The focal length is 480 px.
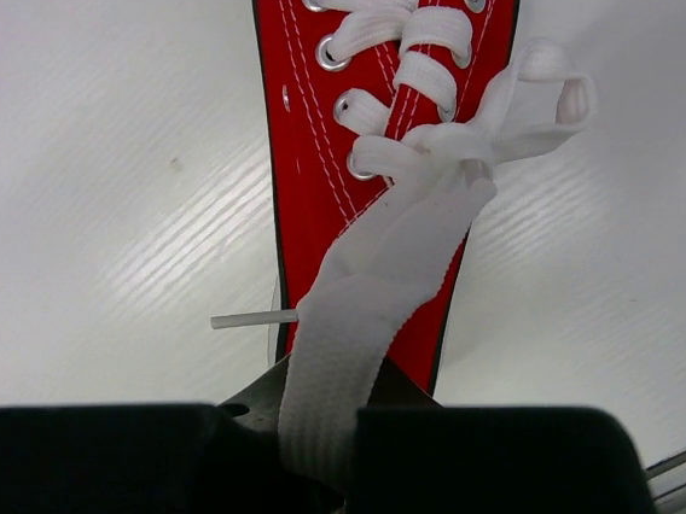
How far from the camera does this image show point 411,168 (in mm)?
119

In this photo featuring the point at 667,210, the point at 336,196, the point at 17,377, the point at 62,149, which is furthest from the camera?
the point at 17,377

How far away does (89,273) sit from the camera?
22.3 centimetres

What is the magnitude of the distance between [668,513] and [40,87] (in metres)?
0.338

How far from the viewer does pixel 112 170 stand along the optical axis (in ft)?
0.684

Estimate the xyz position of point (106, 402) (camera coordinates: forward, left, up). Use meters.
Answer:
(0.241, 0.118, -0.073)

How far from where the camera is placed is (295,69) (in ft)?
0.470

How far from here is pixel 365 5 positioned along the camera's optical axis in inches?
5.37

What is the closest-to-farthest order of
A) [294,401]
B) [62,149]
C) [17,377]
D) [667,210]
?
1. [294,401]
2. [667,210]
3. [62,149]
4. [17,377]

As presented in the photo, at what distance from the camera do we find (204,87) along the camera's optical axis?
194 mm

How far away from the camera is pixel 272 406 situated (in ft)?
0.250

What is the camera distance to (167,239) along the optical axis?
21.4 cm

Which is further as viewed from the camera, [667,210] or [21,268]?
[21,268]

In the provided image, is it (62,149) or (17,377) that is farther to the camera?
(17,377)

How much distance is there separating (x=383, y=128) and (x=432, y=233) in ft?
0.169

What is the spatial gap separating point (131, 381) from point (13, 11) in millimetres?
168

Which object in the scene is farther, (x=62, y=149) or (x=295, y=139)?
(x=62, y=149)

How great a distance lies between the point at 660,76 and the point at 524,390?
13.8 centimetres

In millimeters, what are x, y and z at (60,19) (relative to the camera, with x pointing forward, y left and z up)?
(194, 113, 95)

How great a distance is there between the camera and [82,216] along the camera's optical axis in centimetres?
21.6

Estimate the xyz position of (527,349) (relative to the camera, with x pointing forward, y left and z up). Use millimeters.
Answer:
(205, -81, -40)

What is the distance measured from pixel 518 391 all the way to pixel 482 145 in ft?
0.450

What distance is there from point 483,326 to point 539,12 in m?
0.125
